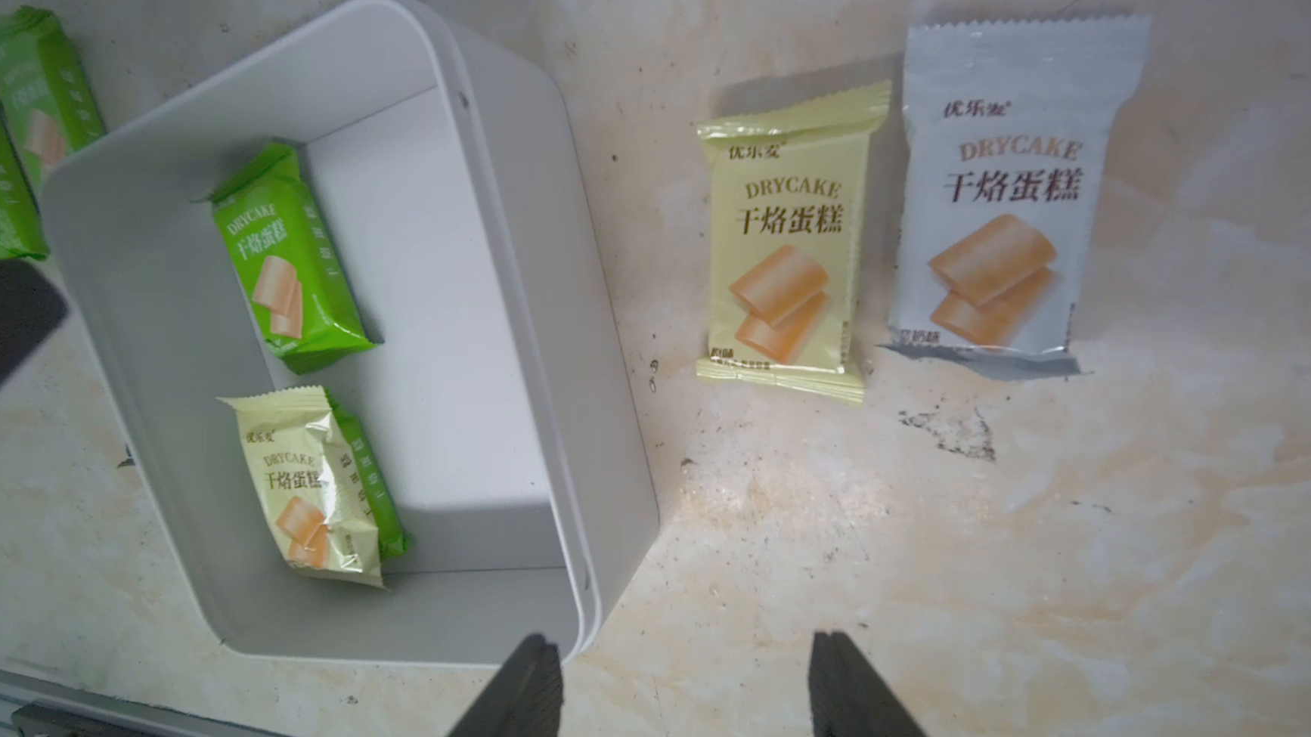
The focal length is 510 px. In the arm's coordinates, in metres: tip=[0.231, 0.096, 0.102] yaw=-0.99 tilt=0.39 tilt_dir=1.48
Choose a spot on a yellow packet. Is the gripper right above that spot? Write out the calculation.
Yellow packet: at (788, 249)
Where the gripper would land: (771, 440)
Error right in the picture ~ 0.004 m
Error up in the picture ~ 0.063 m
Picture right, in the arm's axes = (cos(yaw), sin(yaw)) = (cos(-0.99), sin(-0.99)) = (0.549, -0.836)
Picture up, in the arm's axes = (-sin(yaw), cos(yaw)) = (0.836, 0.549)
Move = error right * picture right + error up * picture up = 0.004 * (0.549, -0.836) + 0.063 * (0.836, 0.549) = (0.055, 0.031) m
New position = tip + move = (0.231, 0.096) + (0.055, 0.031) = (0.286, 0.127) m
Length of the move = sqrt(0.055**2 + 0.031**2) = 0.063 m
Lined up (within 0.02 m)? 0.063 >= 0.02, so no
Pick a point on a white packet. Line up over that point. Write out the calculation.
White packet: at (1001, 186)
Where the gripper would land: (771, 440)
Error right in the picture ~ 0.058 m
Error up in the picture ~ 0.079 m
Picture right, in the arm's axes = (cos(yaw), sin(yaw)) = (cos(-0.99), sin(-0.99)) = (0.549, -0.836)
Picture up, in the arm's axes = (-sin(yaw), cos(yaw)) = (0.836, 0.549)
Move = error right * picture right + error up * picture up = 0.058 * (0.549, -0.836) + 0.079 * (0.836, 0.549) = (0.098, -0.005) m
New position = tip + move = (0.231, 0.096) + (0.098, -0.005) = (0.329, 0.091) m
Length of the move = sqrt(0.098**2 + (-0.005)**2) = 0.098 m
Lined up before the move (within 0.02 m)? 0.098 >= 0.02, so no
